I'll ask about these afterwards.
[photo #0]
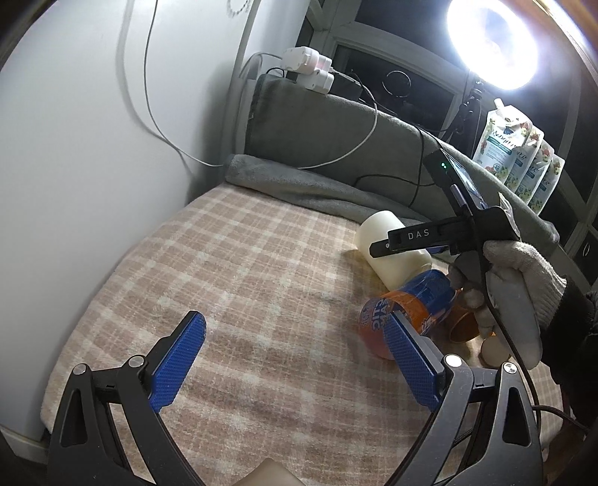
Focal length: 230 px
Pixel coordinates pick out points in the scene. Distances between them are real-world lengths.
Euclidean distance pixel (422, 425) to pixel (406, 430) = 0.8 inches
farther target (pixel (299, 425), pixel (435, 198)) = pixel (435, 198)
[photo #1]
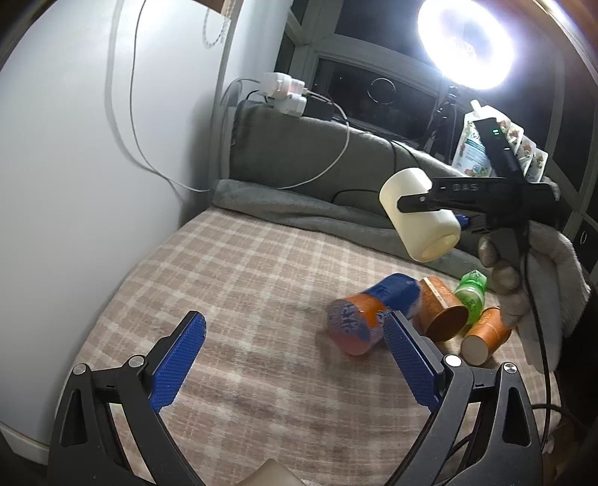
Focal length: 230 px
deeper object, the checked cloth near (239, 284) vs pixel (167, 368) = the checked cloth near (239, 284)
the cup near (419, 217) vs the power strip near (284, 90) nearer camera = the cup
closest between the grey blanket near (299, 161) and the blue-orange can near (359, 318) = the blue-orange can
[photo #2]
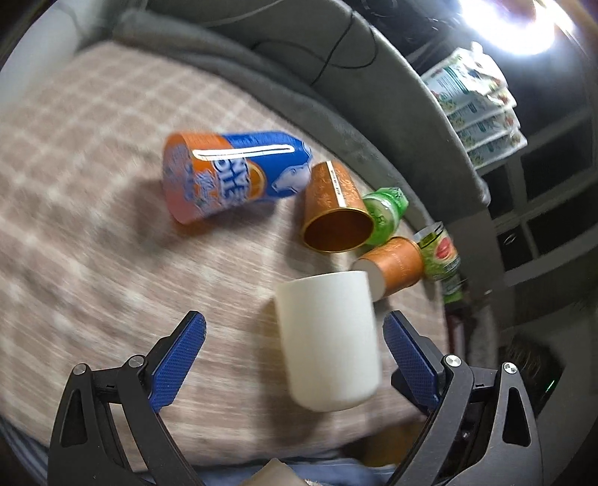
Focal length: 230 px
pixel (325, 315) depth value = 5.5 inches
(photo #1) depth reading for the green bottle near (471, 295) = 10.8 inches
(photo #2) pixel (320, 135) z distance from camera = 12.9 inches
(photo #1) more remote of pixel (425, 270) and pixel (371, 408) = pixel (425, 270)
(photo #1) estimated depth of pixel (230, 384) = 7.0 inches
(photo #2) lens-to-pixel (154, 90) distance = 6.9 inches
